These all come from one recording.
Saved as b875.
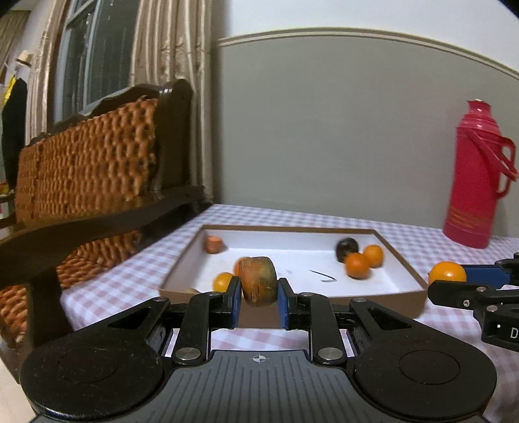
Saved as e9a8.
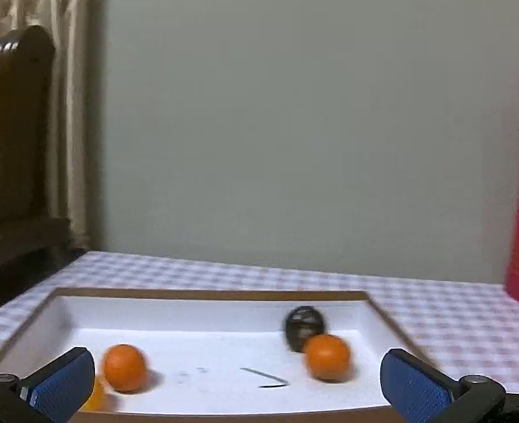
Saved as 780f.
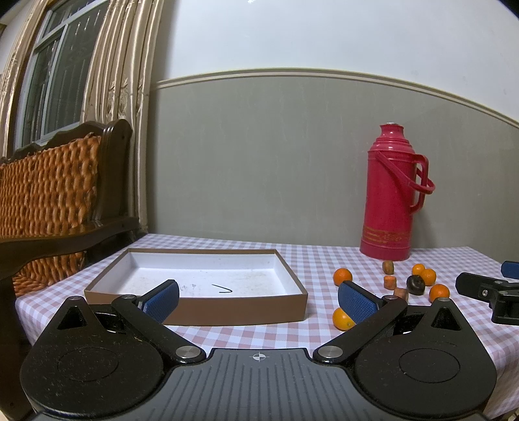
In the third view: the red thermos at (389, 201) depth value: 56 cm
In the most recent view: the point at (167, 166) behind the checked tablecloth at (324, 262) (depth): 21 cm
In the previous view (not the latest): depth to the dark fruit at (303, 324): 39 cm
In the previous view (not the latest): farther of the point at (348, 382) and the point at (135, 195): the point at (135, 195)
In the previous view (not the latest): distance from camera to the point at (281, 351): 40 cm
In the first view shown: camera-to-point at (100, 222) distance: 37 cm
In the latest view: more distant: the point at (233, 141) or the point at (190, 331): the point at (233, 141)
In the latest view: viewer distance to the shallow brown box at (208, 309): 31 cm
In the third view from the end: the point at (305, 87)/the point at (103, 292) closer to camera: the point at (103, 292)
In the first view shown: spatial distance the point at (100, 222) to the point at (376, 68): 77 cm
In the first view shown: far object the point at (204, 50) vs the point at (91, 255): the point at (91, 255)
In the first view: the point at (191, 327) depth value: 7 cm
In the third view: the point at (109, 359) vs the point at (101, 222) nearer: the point at (109, 359)
